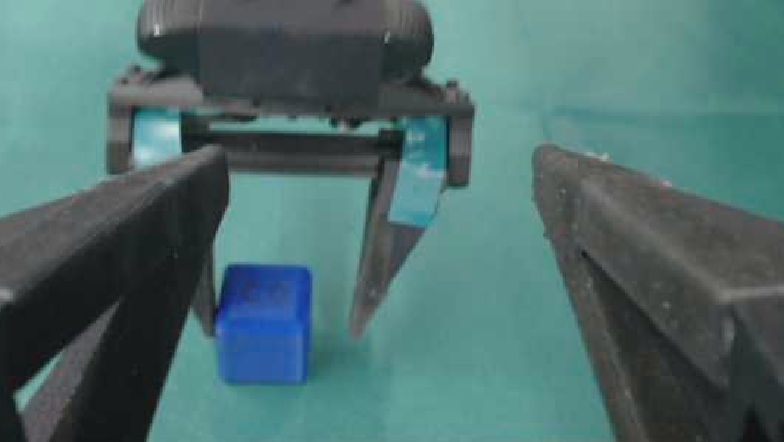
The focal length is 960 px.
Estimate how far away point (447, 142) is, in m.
0.33
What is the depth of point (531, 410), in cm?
42.8
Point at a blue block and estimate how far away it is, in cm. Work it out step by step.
Location: (262, 318)
Edges: (263, 265), (263, 382)
Span in the image = 382 - 265 = 117 px
True span ~ 5.2 cm
Depth = focal length * true span / span in the image = 960 * 5.2 / 117 = 42.7 cm
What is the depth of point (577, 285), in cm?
13.8
